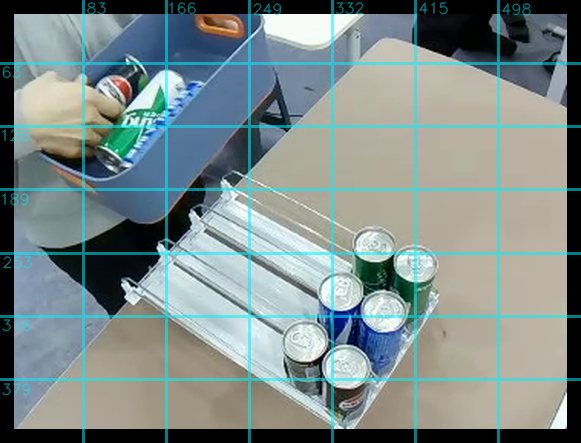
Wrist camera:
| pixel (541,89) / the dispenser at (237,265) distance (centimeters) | 211 |
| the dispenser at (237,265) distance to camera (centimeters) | 80 |
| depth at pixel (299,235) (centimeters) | 83 |
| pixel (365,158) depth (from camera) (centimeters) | 92 |
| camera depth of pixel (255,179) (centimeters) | 90 |
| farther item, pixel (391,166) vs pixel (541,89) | pixel (541,89) |
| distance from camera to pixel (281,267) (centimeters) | 80 |
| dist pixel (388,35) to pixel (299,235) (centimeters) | 212 |
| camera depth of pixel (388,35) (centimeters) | 266 |
